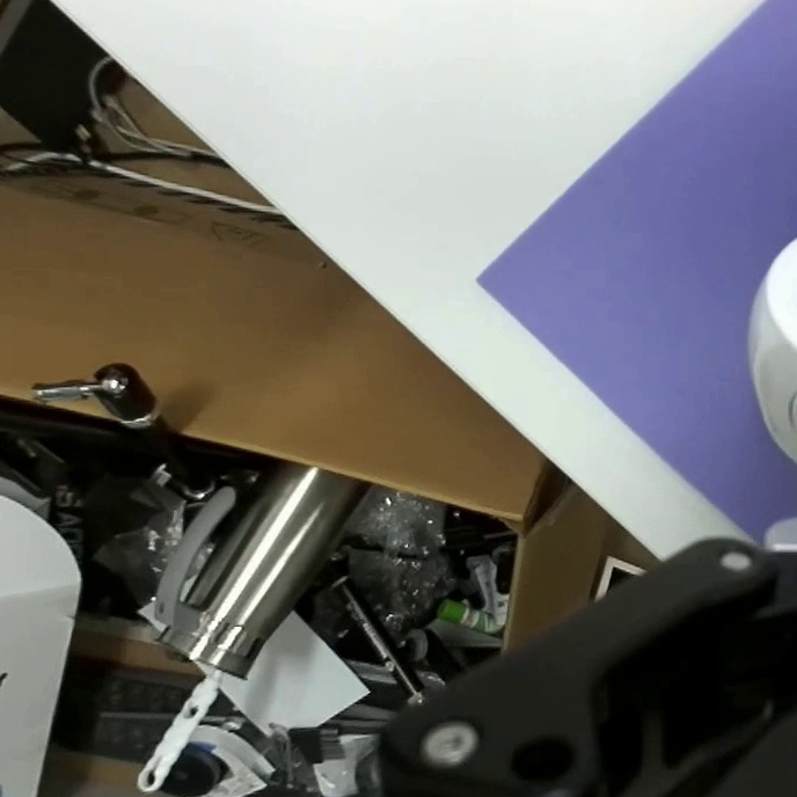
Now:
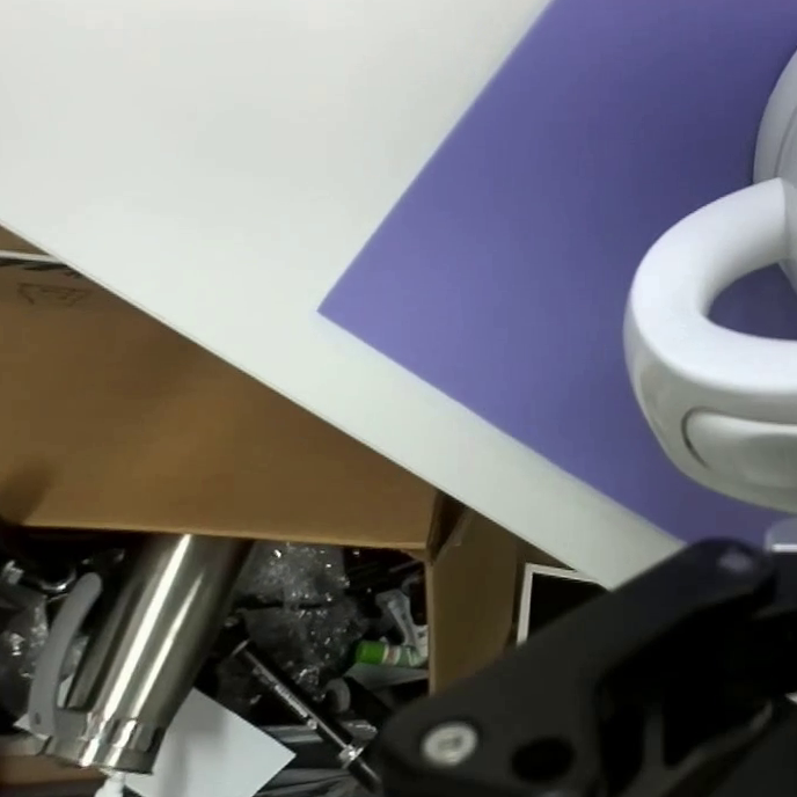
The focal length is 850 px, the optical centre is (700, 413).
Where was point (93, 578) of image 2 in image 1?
[229, 492]
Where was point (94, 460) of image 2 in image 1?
[249, 387]
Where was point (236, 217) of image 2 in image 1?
[426, 185]
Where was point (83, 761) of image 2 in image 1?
[192, 655]
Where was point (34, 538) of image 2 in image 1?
[187, 447]
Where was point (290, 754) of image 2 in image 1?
[365, 690]
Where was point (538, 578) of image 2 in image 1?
[617, 574]
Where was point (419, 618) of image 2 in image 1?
[503, 587]
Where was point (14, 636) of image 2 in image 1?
[152, 532]
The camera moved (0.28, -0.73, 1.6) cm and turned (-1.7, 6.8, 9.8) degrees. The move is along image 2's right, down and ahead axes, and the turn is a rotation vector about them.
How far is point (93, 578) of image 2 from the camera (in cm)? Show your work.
Same point in image 1: (229, 492)
Lens distortion: small
With the camera's turn undone = (229, 492) rotated by (1.7, -6.8, -9.8) degrees = (110, 565)
Disparity in x = 110 − 93 = 17 px
Pixels from centre = 110 − 700 = -590 px
Depth = (focal length × move right − pixels from centre × move ahead) ÷ disparity = (850 × 0.28 − (-590) × 1.6) ÷ 17 = (238 − (-944)) ÷ 17 = 1182 ÷ 17 = 69.5 cm
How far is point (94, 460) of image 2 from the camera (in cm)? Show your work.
Same point in image 1: (249, 387)
Lens distortion: small
With the camera's turn undone = (249, 387) rotated by (1.7, -6.8, -9.8) degrees = (111, 451)
Disparity in x = 111 − 94 = 17 px
Pixels from centre = 111 − 700 = -589 px
Depth = (focal length × move right − pixels from centre × move ahead) ÷ disparity = (850 × 0.28 − (-589) × 1.6) ÷ 17 = (238 − (-942.4)) ÷ 17 = 1180.4 ÷ 17 = 69.4 cm
